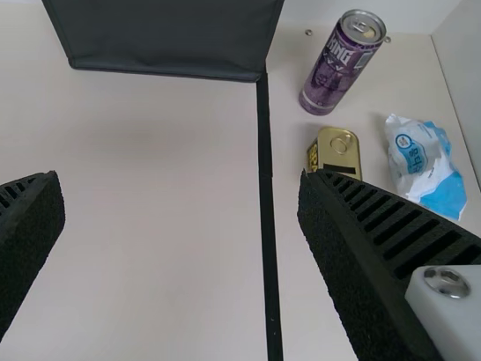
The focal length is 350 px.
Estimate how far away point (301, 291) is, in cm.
41.1
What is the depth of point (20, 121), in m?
0.48
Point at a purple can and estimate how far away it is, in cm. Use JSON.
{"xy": [357, 37], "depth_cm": 39.2}
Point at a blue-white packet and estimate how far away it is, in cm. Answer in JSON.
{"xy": [425, 176], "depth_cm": 41.9}
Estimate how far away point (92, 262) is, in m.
0.41
